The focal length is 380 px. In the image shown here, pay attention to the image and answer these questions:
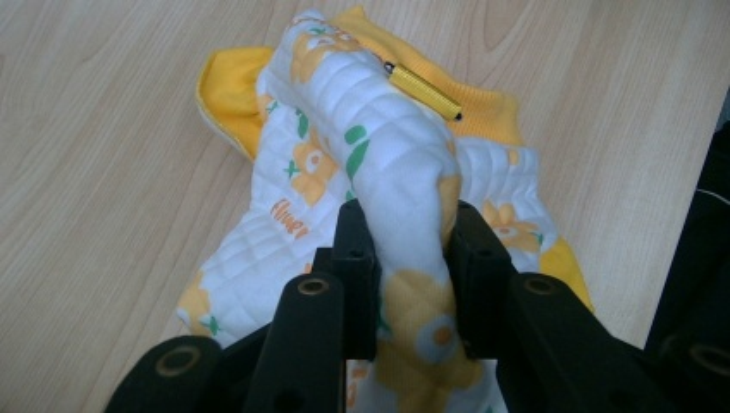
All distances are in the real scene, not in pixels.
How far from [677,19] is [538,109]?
0.100m

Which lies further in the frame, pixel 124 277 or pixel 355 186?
pixel 124 277

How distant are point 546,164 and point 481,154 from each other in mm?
80

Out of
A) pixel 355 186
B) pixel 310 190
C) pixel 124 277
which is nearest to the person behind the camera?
pixel 355 186

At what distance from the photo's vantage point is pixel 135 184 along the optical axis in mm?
215

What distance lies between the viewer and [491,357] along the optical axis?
0.084 m

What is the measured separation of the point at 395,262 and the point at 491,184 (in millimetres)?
86

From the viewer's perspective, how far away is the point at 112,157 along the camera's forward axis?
0.716ft

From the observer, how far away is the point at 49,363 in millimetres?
203

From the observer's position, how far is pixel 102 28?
23.0 cm

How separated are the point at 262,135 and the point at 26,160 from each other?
164 millimetres

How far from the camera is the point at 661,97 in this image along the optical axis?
8.32 inches

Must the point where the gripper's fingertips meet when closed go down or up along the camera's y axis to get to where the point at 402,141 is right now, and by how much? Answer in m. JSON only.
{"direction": "up", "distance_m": 0.023}

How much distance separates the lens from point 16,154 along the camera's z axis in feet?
0.723

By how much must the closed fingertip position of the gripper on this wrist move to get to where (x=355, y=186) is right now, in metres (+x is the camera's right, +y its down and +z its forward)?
(-0.012, -0.012, -0.020)

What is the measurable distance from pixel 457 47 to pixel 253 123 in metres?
0.126

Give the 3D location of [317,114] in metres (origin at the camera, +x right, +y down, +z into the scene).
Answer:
(-0.015, -0.029, 0.117)

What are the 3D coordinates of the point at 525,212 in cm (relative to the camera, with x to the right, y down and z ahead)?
(6.8, 0.2, 15.9)

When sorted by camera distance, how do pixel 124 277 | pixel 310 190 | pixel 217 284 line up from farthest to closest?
pixel 124 277 → pixel 310 190 → pixel 217 284

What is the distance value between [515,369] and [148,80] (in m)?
0.246

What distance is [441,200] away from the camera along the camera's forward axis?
0.088 metres

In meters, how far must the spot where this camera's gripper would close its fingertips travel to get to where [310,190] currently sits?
0.046

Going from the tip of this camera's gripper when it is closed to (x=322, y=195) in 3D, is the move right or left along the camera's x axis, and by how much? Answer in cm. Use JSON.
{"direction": "left", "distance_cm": 2.5}

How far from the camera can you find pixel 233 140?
186 millimetres

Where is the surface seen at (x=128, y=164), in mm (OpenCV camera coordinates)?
(-139, -25, 217)

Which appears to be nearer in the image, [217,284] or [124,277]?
[217,284]
